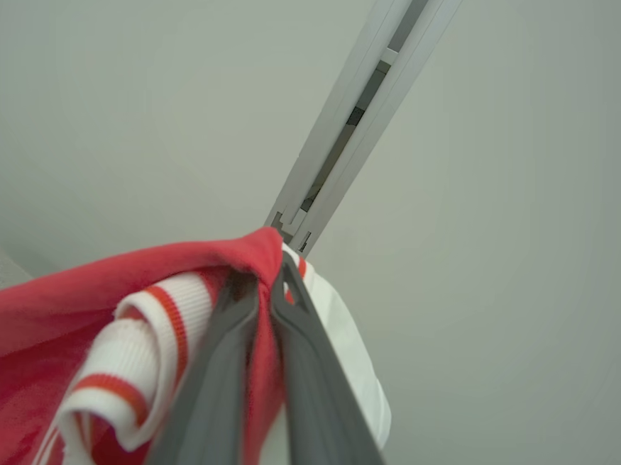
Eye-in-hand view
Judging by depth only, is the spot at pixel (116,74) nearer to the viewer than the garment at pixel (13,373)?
no
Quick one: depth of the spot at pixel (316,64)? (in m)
0.467
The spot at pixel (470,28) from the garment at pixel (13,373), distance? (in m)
0.511
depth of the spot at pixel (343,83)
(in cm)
46.9
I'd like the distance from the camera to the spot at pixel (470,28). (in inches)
16.6
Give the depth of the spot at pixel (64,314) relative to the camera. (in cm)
10.2
